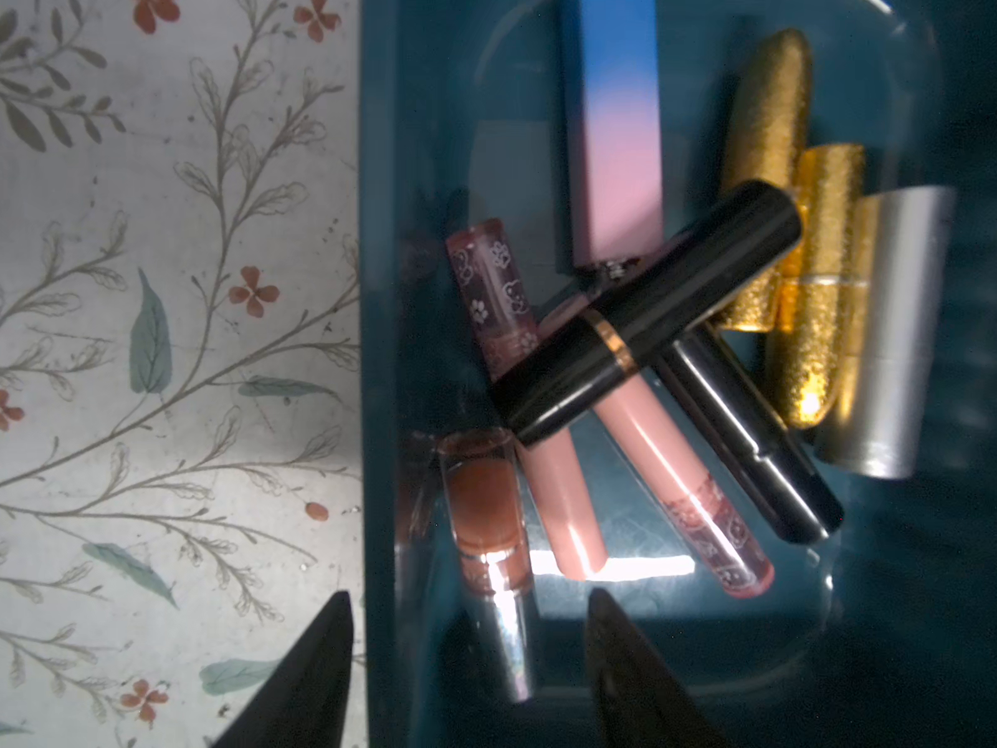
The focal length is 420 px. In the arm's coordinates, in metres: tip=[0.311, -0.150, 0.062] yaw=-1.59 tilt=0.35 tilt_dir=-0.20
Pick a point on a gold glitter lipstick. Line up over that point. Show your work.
Gold glitter lipstick: at (804, 344)
Going straight down, the gripper lands at: (460, 551)
Error right in the image ~ 0.098 m
Error up in the image ~ 0.055 m
Image right, in the arm's axes = (cos(yaw), sin(yaw)) = (cos(-1.59), sin(-1.59)) = (-0.019, -1.000)
Image up, in the arm's axes = (-sin(yaw), cos(yaw)) = (1.000, -0.019)
Move = error right * image right + error up * image up = 0.098 * (-0.019, -1.000) + 0.055 * (1.000, -0.019) = (0.053, -0.099) m
Goal = tip + move = (0.311, -0.150) + (0.053, -0.099) = (0.364, -0.249) m
Length of the move = sqrt(0.053**2 + (-0.099)**2) = 0.112 m
Lined up before the move (within 0.02 m)? 0.112 >= 0.02, so no
